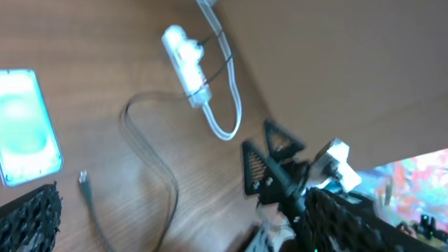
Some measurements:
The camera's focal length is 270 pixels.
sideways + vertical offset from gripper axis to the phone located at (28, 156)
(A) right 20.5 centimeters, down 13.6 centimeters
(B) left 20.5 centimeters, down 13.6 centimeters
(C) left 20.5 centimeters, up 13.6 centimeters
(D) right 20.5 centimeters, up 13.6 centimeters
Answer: (B) left 20.5 centimeters, down 13.6 centimeters
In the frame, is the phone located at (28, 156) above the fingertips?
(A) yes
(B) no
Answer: (A) yes
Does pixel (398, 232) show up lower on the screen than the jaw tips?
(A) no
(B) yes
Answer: (B) yes
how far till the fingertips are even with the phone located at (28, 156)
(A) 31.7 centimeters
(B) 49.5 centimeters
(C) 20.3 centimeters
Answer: (C) 20.3 centimeters
